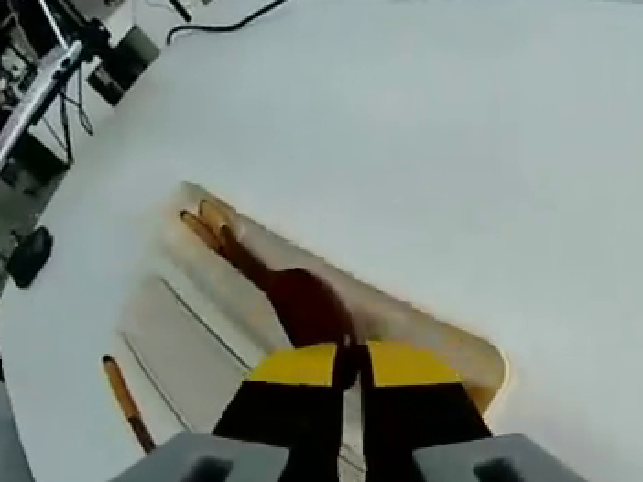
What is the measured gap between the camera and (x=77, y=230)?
40.2cm

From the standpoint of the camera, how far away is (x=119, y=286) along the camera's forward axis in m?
0.298

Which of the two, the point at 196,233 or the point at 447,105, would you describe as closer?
the point at 447,105

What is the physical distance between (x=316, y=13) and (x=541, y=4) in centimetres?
23.9

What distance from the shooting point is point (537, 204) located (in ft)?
0.524

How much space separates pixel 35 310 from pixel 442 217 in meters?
0.465

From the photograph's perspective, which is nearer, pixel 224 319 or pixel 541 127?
pixel 541 127

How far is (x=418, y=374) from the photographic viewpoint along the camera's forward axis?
9.2cm

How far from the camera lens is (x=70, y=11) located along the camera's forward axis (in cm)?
55.3

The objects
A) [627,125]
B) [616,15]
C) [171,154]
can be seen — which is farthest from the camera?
[171,154]

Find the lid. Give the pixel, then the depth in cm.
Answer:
(185, 339), 22.9 cm

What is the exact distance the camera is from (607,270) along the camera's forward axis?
0.427ft

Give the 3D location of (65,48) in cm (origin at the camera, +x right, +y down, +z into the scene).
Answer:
(-43.9, -29.5, 48.4)

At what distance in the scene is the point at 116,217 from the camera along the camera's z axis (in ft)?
1.175

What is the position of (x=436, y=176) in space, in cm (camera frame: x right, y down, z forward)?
(6.1, -3.3, 19.6)

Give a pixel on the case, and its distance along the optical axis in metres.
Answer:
(473, 358), 0.136 metres

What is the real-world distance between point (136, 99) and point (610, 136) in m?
0.590

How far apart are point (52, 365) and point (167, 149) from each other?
25.9 cm

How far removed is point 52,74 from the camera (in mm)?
481

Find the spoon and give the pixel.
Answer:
(303, 299)
